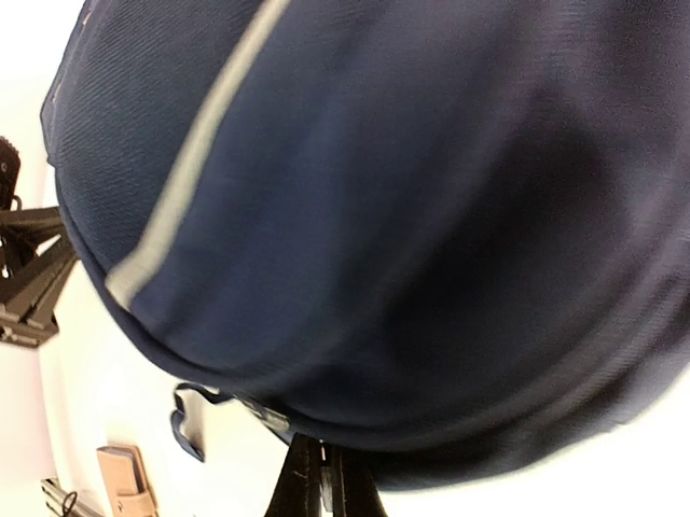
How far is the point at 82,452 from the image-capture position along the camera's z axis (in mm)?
344

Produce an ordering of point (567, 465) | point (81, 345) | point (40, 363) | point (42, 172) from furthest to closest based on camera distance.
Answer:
point (42, 172) → point (40, 363) → point (81, 345) → point (567, 465)

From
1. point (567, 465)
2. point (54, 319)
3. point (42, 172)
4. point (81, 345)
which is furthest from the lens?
point (42, 172)

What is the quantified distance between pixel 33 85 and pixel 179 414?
2.410 ft

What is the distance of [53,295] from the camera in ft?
0.581

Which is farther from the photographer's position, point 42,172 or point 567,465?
point 42,172

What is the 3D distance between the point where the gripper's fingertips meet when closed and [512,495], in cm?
11.3

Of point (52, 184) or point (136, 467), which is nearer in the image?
point (136, 467)

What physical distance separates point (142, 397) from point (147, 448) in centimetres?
4.8

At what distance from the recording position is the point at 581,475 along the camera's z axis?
126 mm

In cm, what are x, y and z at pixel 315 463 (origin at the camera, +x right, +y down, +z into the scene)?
(-0.5, 4.8, 7.8)

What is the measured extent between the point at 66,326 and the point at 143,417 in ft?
0.694

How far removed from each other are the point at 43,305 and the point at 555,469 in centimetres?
28.9

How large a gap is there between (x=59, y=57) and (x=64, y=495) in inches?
30.12

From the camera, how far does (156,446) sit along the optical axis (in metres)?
0.265

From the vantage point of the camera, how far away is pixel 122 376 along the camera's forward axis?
0.982ft

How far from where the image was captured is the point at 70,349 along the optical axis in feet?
1.214

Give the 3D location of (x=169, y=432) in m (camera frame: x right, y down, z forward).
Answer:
(-0.135, 0.140, 0.257)

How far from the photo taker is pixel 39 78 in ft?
1.739

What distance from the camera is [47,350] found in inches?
16.52

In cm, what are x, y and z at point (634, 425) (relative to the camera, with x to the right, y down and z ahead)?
(13.3, 7.5, 11.8)

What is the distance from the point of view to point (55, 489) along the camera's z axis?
38.8cm

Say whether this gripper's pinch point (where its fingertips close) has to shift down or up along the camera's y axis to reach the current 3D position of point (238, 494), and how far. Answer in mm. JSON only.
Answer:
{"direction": "down", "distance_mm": 113}

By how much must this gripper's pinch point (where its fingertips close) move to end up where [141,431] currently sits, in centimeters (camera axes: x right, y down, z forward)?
(-17.8, 10.3, 18.4)

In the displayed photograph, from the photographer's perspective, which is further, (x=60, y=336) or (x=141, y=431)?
(x=60, y=336)

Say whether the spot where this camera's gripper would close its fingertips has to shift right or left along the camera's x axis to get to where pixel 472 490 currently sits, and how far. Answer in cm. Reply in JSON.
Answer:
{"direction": "right", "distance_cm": 6.4}

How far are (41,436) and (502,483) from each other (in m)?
0.635
